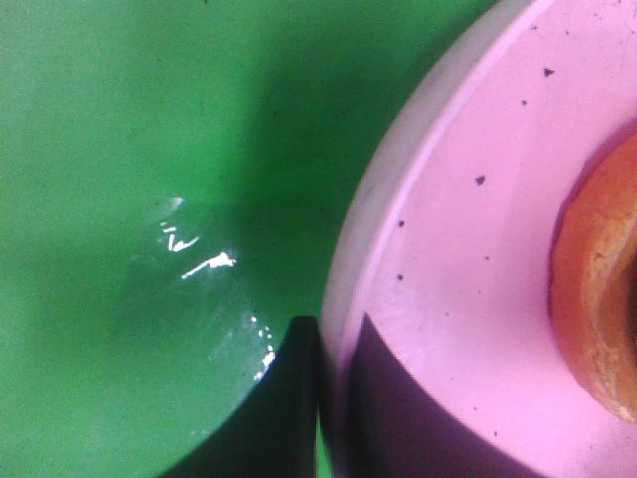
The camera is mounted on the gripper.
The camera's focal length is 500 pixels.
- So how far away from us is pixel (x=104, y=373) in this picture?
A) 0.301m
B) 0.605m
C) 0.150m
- C
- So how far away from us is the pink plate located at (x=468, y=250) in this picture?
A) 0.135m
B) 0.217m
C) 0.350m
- A
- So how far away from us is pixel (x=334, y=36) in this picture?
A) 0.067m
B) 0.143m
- B
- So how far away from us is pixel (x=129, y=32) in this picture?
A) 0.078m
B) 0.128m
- B
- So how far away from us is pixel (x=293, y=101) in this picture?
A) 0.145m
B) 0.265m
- A
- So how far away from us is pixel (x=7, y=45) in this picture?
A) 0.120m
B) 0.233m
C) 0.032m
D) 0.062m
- A
